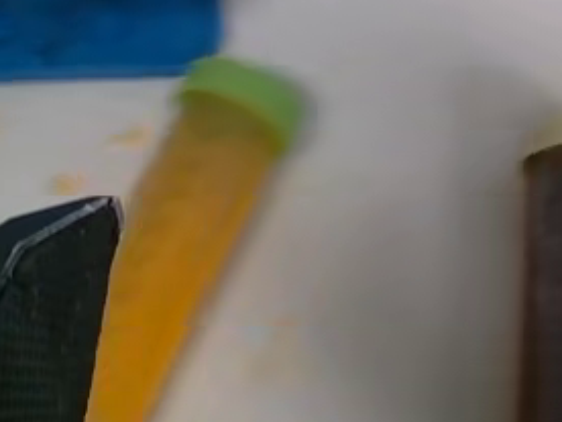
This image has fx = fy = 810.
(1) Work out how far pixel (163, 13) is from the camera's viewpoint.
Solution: about 0.241 m
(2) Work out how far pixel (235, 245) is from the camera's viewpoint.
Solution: about 0.215 m
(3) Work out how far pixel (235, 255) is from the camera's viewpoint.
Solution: about 0.216 m
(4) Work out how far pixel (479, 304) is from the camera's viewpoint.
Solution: about 0.209 m
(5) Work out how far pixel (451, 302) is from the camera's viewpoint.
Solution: about 0.210 m
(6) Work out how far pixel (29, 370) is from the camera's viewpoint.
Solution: about 0.076 m
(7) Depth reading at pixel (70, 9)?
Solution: about 0.232 m
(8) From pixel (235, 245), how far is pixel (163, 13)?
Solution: about 0.077 m
